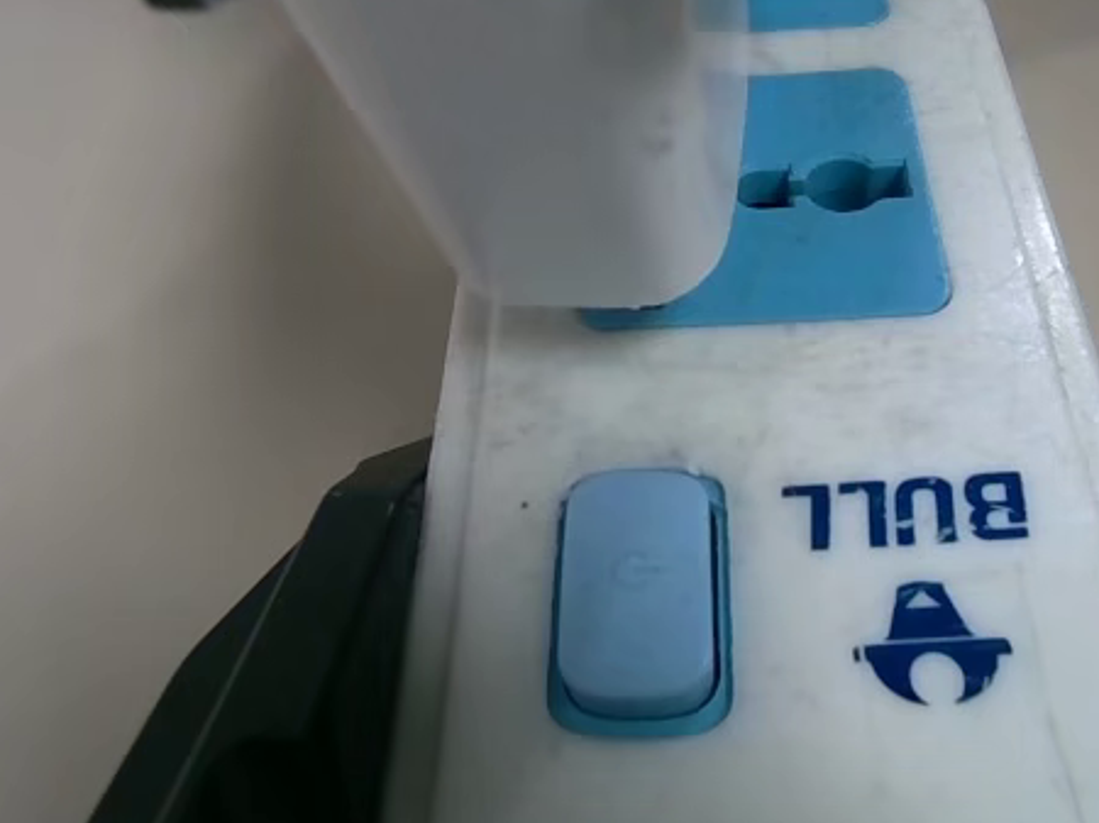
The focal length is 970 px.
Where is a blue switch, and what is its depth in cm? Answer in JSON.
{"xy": [641, 633], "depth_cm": 6.7}
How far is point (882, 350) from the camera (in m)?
0.08
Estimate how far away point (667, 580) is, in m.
0.07
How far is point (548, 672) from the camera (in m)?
0.07
